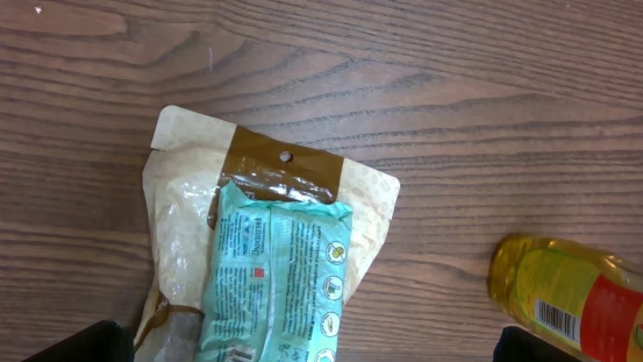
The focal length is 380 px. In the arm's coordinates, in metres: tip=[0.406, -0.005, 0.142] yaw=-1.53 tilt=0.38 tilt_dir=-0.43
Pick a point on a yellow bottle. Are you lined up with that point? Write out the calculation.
Yellow bottle: at (571, 291)
Going straight down, the gripper lands at: (270, 249)
Error right in the image ≈ 0.173 m
Error up in the image ≈ -0.028 m
Image right, in the arm's axes = (cos(yaw), sin(yaw)) = (cos(-1.53), sin(-1.53)) = (0.041, -0.999)
Image up, in the arm's axes = (-sin(yaw), cos(yaw)) = (0.999, 0.041)
Move = error right · image right + error up · image up = 0.173 · (0.041, -0.999) + (-0.028) · (0.999, 0.041) = (-0.021, -0.174) m
New position = tip + move = (0.406, -0.005) + (-0.021, -0.174) = (0.385, -0.179) m
Length of the move = √((-0.021)² + (-0.174)²) = 0.175 m
Lined up (within 0.02 m)? 0.175 ≥ 0.02, so no
